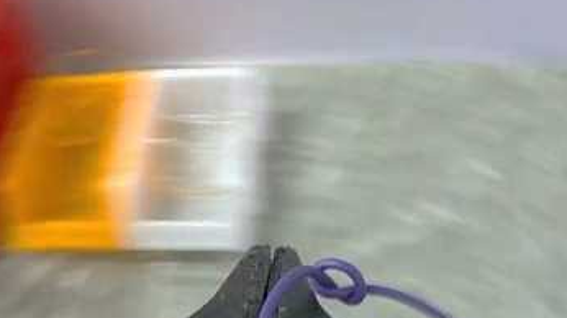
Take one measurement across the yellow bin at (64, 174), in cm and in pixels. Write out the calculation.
True size ≈ 18.5 cm
Edge pixels: (51, 248), (83, 75)
Size in the image = √((83 − 51)² + (248 − 75)²) = 176 px
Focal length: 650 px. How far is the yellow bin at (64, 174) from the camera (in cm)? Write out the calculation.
Depth = focal length × true size / size in the image = 650 × 18.5 / 176 = 68.3 cm
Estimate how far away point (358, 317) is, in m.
0.577
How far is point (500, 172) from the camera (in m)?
0.638
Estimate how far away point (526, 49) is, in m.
0.698
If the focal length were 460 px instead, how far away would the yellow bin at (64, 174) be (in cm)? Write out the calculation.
Depth = focal length × true size / size in the image = 460 × 18.5 / 176 = 48.4 cm
